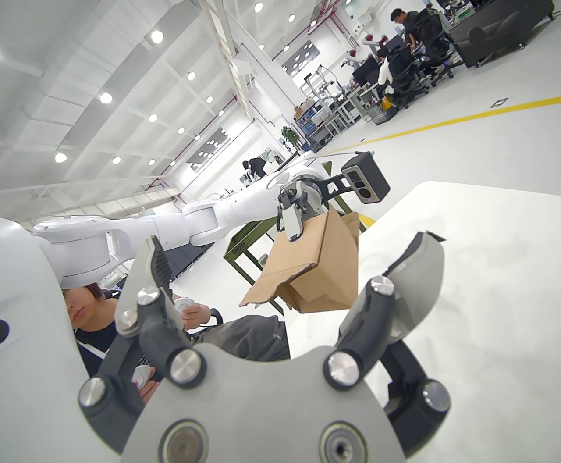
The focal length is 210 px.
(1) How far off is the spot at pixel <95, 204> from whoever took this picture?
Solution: Maybe 5291 millimetres.
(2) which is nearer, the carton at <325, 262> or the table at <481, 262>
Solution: It looks like the carton is nearer.
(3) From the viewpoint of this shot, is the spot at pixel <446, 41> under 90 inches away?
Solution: nope
